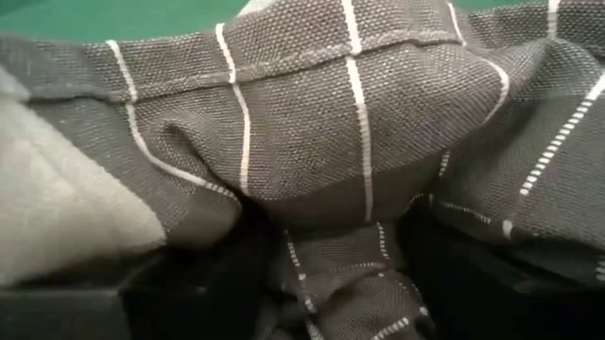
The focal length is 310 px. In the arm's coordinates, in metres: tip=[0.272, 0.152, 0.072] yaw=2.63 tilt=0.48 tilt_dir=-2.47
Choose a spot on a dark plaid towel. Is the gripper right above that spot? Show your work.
Dark plaid towel: pixel (359, 142)
Spot straight below the gripper: (334, 226)
Error right in the picture ≈ -0.006 m (measured in the arm's xy plane; from this camera angle, the point appears right of the landing spot)
Error up in the picture ≈ 0.022 m
Picture right, in the arm's axes = (cos(yaw), sin(yaw)) = (cos(2.63), sin(2.63)) = (-0.872, 0.490)
Picture up, in the arm's axes = (-sin(yaw), cos(yaw)) = (-0.490, -0.872)
Move = error right × picture right + error up × picture up = -0.006 × (-0.872, 0.490) + 0.022 × (-0.490, -0.872) = (-0.006, -0.022) m
Target = tip + move = (0.272, 0.152) + (-0.006, -0.022) = (0.266, 0.130) m
Length of the move = √((-0.006)² + (-0.022)²) = 0.023 m
Lined up (within 0.02 m)? 0.023 ≥ 0.02, so no
